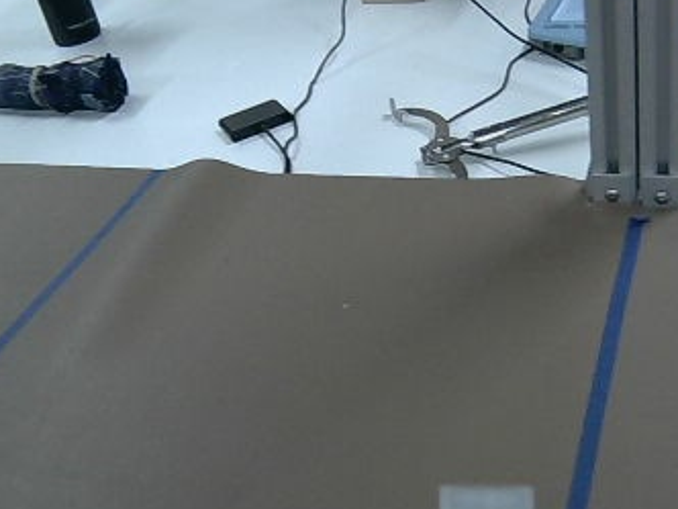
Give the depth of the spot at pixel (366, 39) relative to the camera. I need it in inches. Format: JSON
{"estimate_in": 47.8}
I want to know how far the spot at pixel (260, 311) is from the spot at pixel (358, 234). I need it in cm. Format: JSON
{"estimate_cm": 9.7}
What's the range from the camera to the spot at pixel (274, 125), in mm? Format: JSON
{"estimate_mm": 1064}
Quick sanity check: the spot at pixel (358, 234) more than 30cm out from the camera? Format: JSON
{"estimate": true}
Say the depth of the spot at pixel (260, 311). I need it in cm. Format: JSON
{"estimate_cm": 62.2}
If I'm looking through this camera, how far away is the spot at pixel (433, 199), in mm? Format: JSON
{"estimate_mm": 690}
